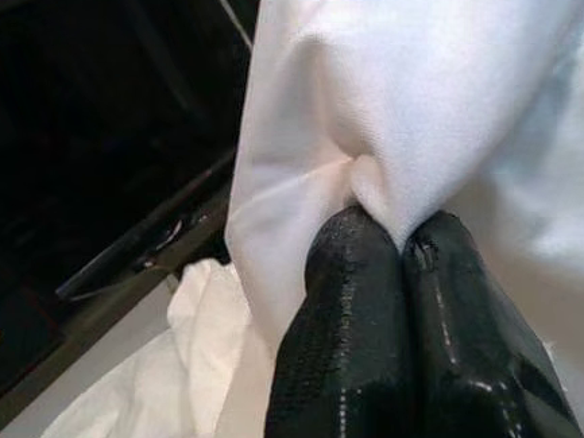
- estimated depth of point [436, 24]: 0.093 meters
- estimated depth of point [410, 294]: 0.072 meters
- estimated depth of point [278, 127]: 0.114 meters
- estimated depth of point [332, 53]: 0.096 meters
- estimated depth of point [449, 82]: 0.087 meters
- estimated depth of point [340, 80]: 0.094 meters
